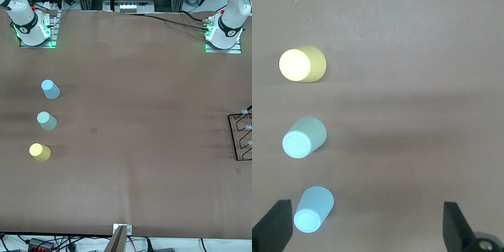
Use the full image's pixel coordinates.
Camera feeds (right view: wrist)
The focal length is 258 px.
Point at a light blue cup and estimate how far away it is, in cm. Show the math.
Position in the image: (314, 208)
Edges: (302, 231), (324, 187)
Apparent size = sqrt((324 - 302)^2 + (231 - 187)^2) = 49 px
Actual size ≈ 10.2 cm
Depth = focal length * actual size / apparent size = 258 * 10.2 / 49 = 53.7 cm
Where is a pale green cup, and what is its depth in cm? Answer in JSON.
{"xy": [304, 137], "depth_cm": 48.1}
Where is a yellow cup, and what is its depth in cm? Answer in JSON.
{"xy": [302, 65], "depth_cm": 45.6}
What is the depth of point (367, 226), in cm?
61.7
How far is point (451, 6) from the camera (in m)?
0.513
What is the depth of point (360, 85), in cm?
54.7
